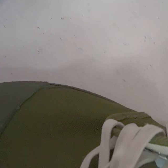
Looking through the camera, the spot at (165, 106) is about 198 mm away.
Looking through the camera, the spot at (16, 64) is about 188 mm away.
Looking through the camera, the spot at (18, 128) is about 141 mm away.
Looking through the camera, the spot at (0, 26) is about 193 mm away.
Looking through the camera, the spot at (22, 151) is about 136 mm away.
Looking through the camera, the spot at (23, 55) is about 190 mm away.
